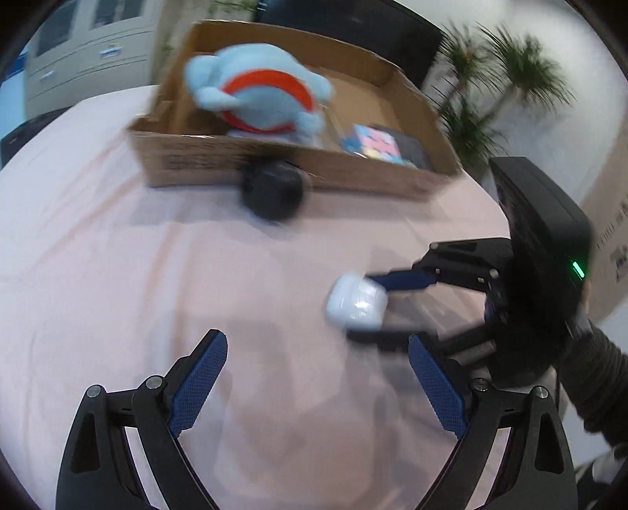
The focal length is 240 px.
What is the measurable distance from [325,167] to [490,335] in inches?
8.23

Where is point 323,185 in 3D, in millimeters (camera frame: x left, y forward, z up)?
(-11, 272, 91)

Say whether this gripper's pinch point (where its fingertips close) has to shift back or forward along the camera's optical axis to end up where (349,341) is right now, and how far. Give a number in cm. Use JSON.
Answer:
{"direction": "forward", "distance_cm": 4.4}

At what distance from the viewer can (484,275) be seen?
145mm

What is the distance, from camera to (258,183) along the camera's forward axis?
195 millimetres

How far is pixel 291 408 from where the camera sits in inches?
5.23

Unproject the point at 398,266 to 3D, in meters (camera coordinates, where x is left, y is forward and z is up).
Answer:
(-0.088, 0.247, -0.002)

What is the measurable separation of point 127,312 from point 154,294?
2.6cm

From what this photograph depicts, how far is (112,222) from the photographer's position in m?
0.17

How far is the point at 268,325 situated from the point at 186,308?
60 millimetres

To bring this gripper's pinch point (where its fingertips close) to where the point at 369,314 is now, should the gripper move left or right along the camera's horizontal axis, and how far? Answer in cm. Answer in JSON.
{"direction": "right", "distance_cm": 4.1}

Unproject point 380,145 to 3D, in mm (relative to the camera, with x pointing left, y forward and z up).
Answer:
(-81, 264, 145)

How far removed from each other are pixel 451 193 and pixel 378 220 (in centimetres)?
31.7

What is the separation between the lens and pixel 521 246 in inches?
3.71

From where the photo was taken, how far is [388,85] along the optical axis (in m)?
0.44

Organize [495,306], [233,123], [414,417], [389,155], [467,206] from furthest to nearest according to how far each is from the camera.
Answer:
[467,206] → [389,155] → [233,123] → [414,417] → [495,306]

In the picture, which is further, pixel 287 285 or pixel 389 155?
pixel 389 155

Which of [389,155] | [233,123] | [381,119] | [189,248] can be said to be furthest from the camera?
[381,119]

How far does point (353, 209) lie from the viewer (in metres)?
0.29

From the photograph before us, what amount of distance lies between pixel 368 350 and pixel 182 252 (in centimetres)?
16.8

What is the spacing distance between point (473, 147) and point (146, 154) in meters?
1.68

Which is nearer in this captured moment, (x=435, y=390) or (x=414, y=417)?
(x=435, y=390)

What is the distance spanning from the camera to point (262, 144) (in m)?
0.18

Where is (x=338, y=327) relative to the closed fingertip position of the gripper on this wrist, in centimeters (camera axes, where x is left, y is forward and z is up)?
(-1.9, 4.9, -1.3)

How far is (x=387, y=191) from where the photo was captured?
30.7 cm

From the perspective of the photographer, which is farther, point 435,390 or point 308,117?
point 308,117

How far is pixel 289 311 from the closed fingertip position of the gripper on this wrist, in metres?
0.05
